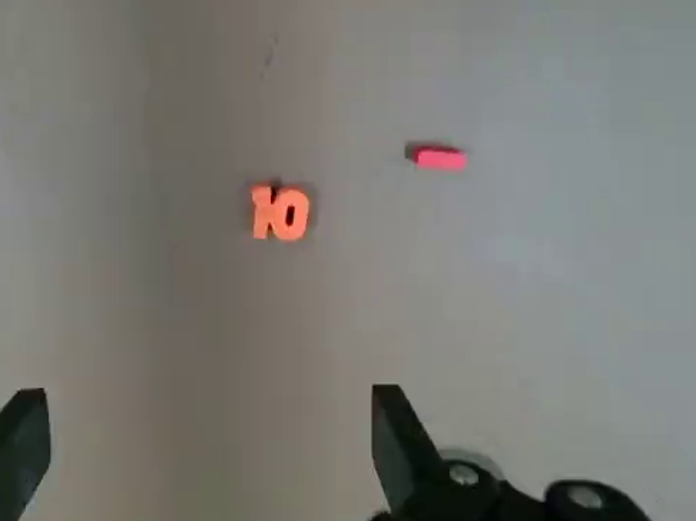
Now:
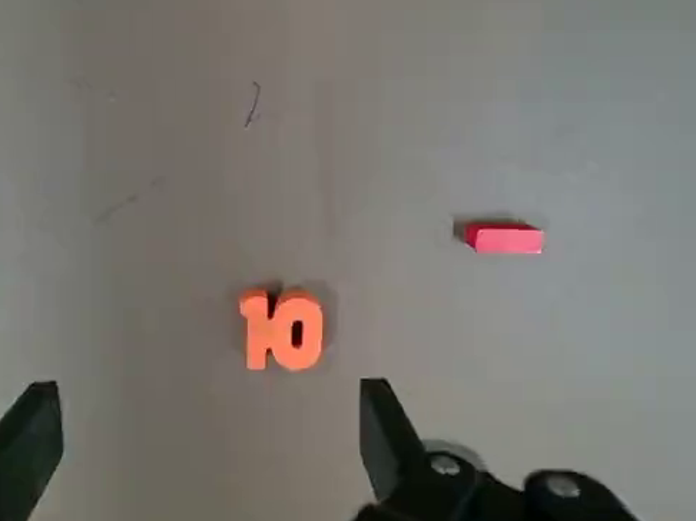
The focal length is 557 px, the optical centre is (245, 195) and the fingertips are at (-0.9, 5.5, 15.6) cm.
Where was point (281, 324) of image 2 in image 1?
[279, 207]
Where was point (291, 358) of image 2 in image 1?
[284, 232]
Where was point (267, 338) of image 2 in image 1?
[269, 217]
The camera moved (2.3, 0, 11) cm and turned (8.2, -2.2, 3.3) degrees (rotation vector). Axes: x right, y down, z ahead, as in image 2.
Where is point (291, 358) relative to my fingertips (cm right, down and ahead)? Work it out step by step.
Same point in image 1: (284, 232)
Lens distortion: small
Without the rotation = (284, 232) rotated by (-8.2, 2.2, -3.3) degrees = (311, 311)
Parallax in y = 311 - 358 = -47 px
Pixels from centre = 311 - 195 = 116 px
Depth = (focal length * move down - pixels from centre * move ahead) / parallax = (557 * 0 - 116 * 11) / (-47) = (0 - 1276) / (-47) = -1276 / (-47) = 27.1 cm
Right of the camera = (x - centre x) * depth / focal length = (291 - 245) * 27.1 / 557 = 2.2 cm
Down from the camera = (y - centre y) * depth / focal length = (358 - 195) * 27.1 / 557 = 7.9 cm
From the fingertips = (right, down, depth) - fingertips = (2.2, 7.9, 27.1) - (-0.9, 5.5, 15.6) = (3.1, 2.4, 11.5) cm
Between the fingers? no
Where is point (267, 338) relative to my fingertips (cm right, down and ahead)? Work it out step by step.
Same point in image 1: (269, 217)
Lens distortion: small
Without the rotation = (269, 217) rotated by (-8.2, 2.2, -3.3) degrees = (295, 296)
Parallax in y = 296 - 338 = -42 px
Pixels from centre = 296 - 195 = 101 px
Depth = (focal length * move down - pixels from centre * move ahead) / parallax = (557 * 0 - 101 * 11) / (-42) = (0 - 1111) / (-42) = -1111 / (-42) = 26.5 cm
Right of the camera = (x - centre x) * depth / focal length = (267 - 245) * 26.5 / 557 = 1.0 cm
Down from the camera = (y - centre y) * depth / focal length = (338 - 195) * 26.5 / 557 = 6.8 cm
From the fingertips = (right, down, depth) - fingertips = (1.0, 6.8, 26.5) - (-0.9, 5.5, 15.6) = (1.9, 1.3, 10.9) cm
Between the fingers? no
